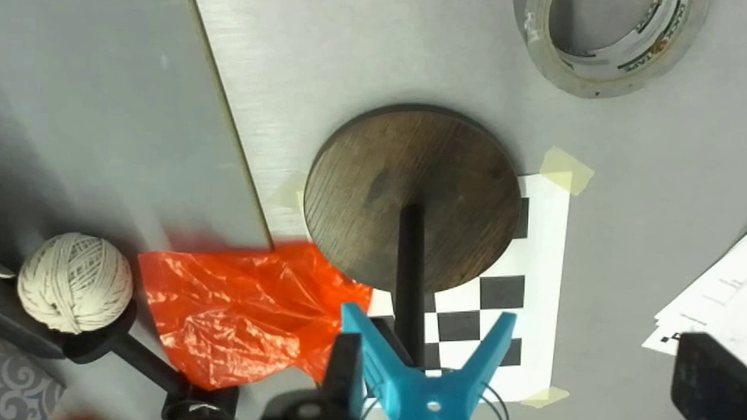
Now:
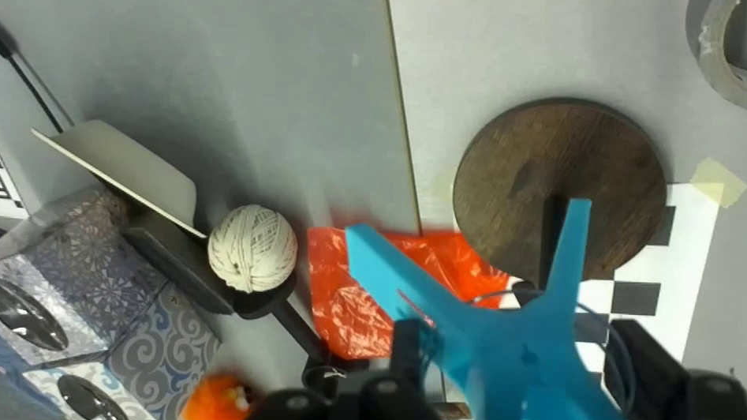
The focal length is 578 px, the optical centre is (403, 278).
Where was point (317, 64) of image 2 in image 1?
[120, 67]
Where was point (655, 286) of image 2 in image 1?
[520, 279]
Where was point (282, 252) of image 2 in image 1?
[111, 284]
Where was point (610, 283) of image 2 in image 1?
[475, 282]
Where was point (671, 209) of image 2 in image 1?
[525, 201]
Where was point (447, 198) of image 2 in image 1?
[297, 208]
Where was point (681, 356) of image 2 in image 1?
[552, 344]
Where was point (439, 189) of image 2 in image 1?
[287, 199]
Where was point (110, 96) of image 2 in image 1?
out of view
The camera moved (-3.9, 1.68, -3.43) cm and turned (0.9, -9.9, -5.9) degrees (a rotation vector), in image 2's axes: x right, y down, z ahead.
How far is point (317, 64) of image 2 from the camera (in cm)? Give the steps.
Match in image 1: (120, 67)
Lens distortion: small
Without the rotation = (120, 67) rotated by (-0.9, 9.9, 5.9) degrees = (257, 69)
Disparity in x = 257 - 317 = -60 px
Pixels from centre = 257 - 403 = -146 px
Depth = (focal length * move right - pixels from centre * move ahead) / disparity = (578 * (-3.9) - (-146) * (-3.43)) / (-60) = (-2254.2 - 500.78) / (-60) = -2754.98 / (-60) = 45.9 cm
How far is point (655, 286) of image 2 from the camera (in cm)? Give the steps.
Match in image 1: (520, 279)
Lens distortion: small
Without the rotation = (520, 279) rotated by (-0.9, 9.9, 5.9) degrees = (627, 306)
Disparity in x = 627 - 655 = -28 px
Pixels from centre = 627 - 403 = 224 px
Depth = (focal length * move right - pixels from centre * move ahead) / disparity = (578 * (-3.9) - 224 * (-3.43)) / (-28) = (-2254.2 - (-768.32)) / (-28) = -1485.88 / (-28) = 53.1 cm
